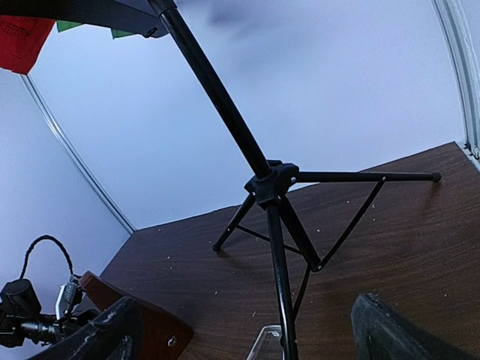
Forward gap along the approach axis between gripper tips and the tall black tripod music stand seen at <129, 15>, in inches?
Approximately 8.9 inches.
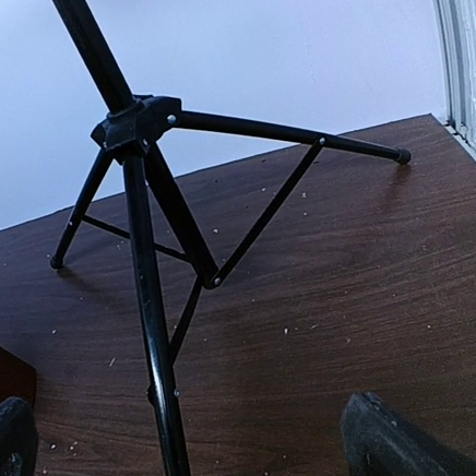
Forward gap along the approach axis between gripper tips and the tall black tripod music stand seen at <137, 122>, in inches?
Approximately 6.6 inches.
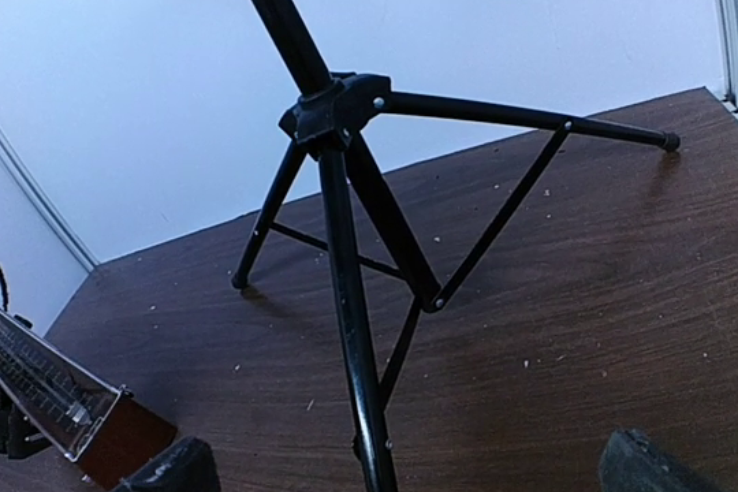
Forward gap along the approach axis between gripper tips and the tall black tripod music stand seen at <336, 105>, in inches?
Approximately 6.6 inches.
